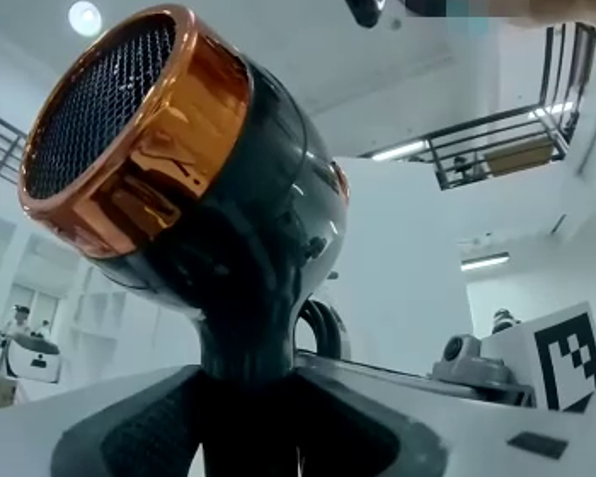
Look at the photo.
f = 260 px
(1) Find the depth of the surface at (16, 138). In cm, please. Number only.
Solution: 224
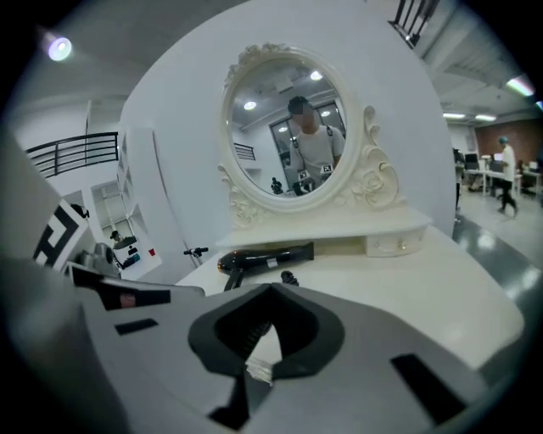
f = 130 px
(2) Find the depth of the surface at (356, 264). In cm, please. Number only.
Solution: 29
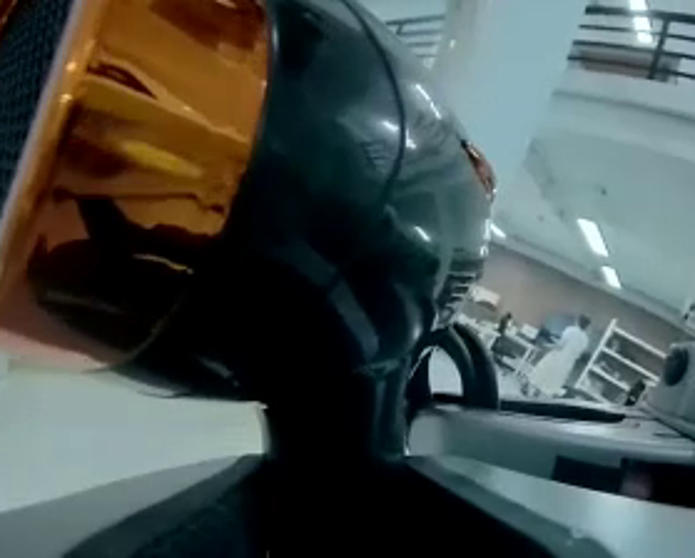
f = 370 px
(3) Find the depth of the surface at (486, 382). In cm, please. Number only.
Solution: 15
